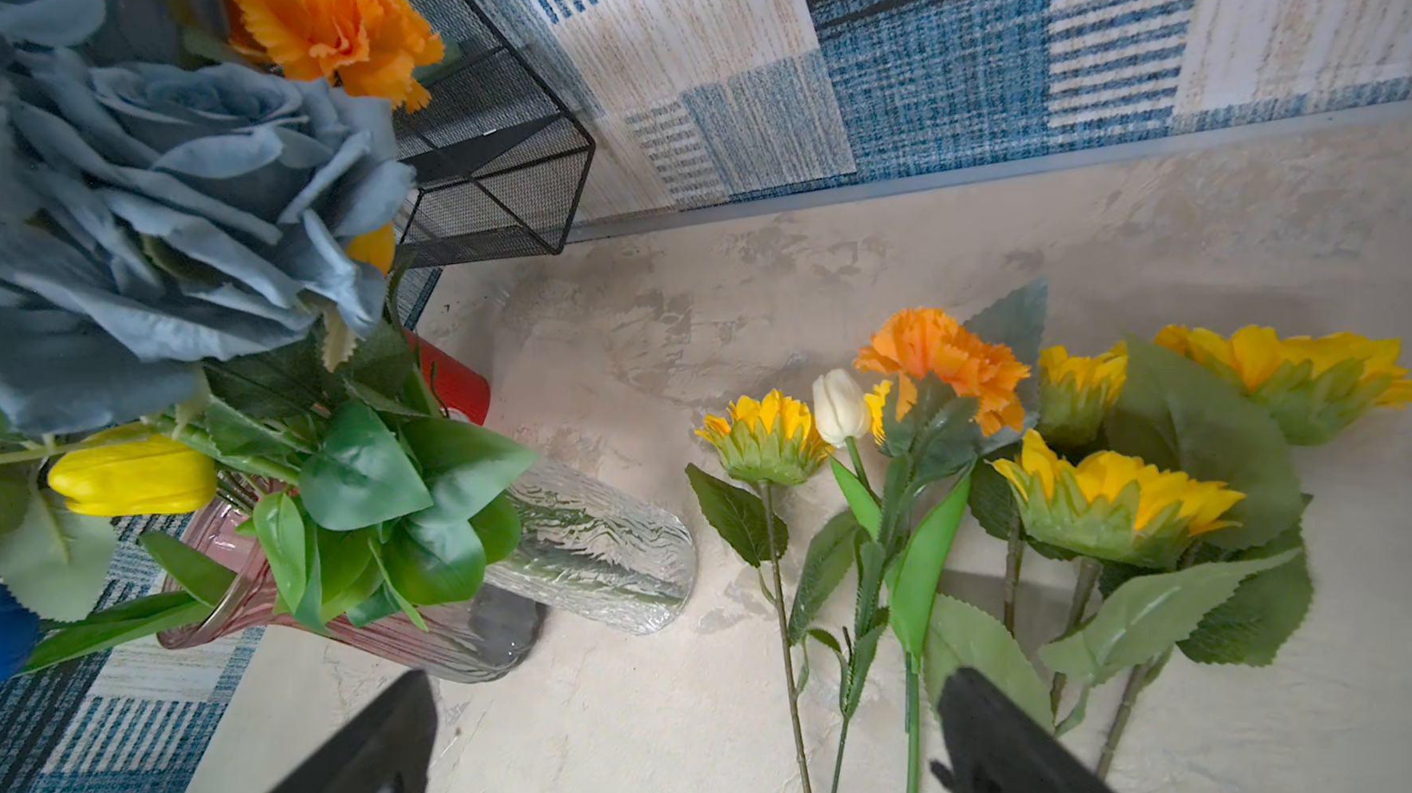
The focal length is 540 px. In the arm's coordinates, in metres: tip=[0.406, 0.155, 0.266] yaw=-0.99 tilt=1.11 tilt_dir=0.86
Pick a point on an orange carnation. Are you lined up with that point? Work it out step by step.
Orange carnation: pixel (325, 23)
Where the gripper would land if it went straight down: (923, 755)
Error right in the image: about -0.100 m
Error up in the image: about 0.187 m
Image right, in the arm's axes = (cos(yaw), sin(yaw)) = (cos(-0.99), sin(-0.99)) = (0.549, -0.836)
Image up, in the arm's axes = (-sin(yaw), cos(yaw)) = (0.836, 0.549)
Move = error right * image right + error up * image up = -0.100 * (0.549, -0.836) + 0.187 * (0.836, 0.549) = (0.101, 0.186) m
Goal = tip + move = (0.406, 0.155) + (0.101, 0.186) = (0.507, 0.341) m
Length of the move = sqrt(0.101^2 + 0.186^2) = 0.212 m
Lined up (within 0.02 m)? 0.212 >= 0.02, so no
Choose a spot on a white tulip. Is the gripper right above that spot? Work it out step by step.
White tulip: pixel (843, 420)
Where the gripper would land if it went straight down: (923, 755)
Error right in the image: about -0.003 m
Error up in the image: about 0.160 m
Image right, in the arm's axes = (cos(yaw), sin(yaw)) = (cos(-0.99), sin(-0.99)) = (0.549, -0.836)
Image up, in the arm's axes = (-sin(yaw), cos(yaw)) = (0.836, 0.549)
Move = error right * image right + error up * image up = -0.003 * (0.549, -0.836) + 0.160 * (0.836, 0.549) = (0.132, 0.090) m
Goal = tip + move = (0.406, 0.155) + (0.132, 0.090) = (0.538, 0.245) m
Length of the move = sqrt(0.132^2 + 0.090^2) = 0.160 m
Lined up (within 0.02 m)? 0.160 >= 0.02, so no
